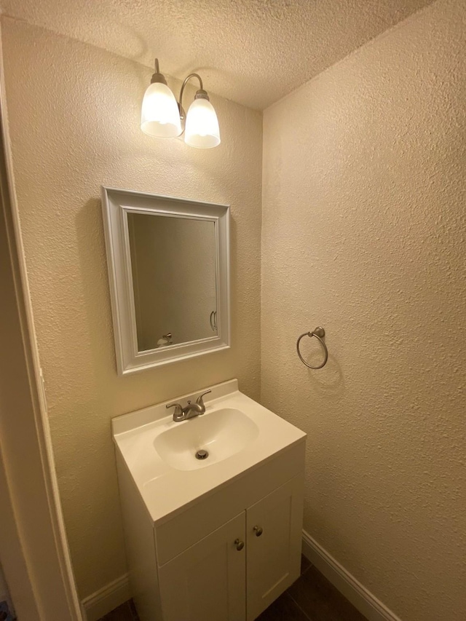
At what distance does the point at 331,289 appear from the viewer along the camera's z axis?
3.65 feet

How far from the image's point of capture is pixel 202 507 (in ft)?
2.68

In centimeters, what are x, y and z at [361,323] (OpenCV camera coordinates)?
(49, 5, 103)

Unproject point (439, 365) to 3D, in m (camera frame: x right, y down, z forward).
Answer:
(0.65, 0.17, 0.84)

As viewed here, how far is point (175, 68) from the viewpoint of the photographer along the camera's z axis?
3.33ft

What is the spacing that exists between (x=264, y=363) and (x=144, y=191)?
1.02 m

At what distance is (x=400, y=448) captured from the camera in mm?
961

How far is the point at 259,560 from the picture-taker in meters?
1.01

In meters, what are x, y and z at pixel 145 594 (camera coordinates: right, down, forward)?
(-0.30, 0.99, 0.94)

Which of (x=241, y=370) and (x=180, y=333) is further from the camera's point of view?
(x=241, y=370)

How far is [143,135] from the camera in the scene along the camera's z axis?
1019 millimetres

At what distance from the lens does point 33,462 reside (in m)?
0.37

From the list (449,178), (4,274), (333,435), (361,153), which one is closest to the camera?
(4,274)

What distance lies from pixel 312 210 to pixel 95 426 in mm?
1240

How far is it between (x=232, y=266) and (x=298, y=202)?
0.41 m

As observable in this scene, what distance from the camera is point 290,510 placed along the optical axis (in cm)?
108

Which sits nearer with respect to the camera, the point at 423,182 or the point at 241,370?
the point at 423,182

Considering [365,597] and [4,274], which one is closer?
[4,274]

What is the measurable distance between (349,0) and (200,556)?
1.71 m

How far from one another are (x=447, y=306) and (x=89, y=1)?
53.0 inches

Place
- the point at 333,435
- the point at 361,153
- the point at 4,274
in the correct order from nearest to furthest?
1. the point at 4,274
2. the point at 361,153
3. the point at 333,435

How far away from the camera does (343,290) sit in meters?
1.07

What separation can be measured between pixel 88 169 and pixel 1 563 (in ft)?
3.36
